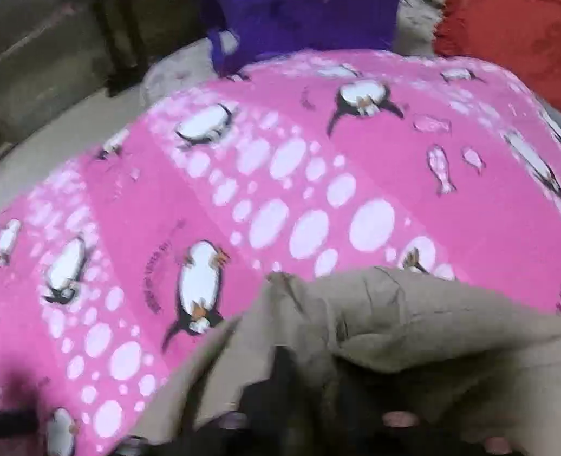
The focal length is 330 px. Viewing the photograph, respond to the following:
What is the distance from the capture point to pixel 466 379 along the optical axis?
86 mm

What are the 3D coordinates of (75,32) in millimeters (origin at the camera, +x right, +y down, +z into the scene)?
(-1372, -1338, 1616)

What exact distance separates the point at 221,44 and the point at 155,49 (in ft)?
6.087

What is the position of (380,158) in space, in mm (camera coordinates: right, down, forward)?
(45, -33, 146)

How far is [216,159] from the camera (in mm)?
190

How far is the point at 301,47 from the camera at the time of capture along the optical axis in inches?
15.02

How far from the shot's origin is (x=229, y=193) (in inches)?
6.85

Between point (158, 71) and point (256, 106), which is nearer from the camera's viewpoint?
point (256, 106)

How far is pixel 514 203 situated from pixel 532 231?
0.049 feet

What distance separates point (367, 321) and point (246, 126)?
0.145 meters

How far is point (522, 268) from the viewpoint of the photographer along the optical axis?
111mm

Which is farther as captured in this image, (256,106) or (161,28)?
(161,28)

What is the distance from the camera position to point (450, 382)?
0.285 ft

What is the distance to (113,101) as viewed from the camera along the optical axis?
1676 mm

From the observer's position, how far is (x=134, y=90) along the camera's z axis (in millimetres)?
1705

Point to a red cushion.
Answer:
(548, 57)

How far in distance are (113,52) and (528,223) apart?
2290 millimetres

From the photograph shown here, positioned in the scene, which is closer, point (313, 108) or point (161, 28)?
point (313, 108)
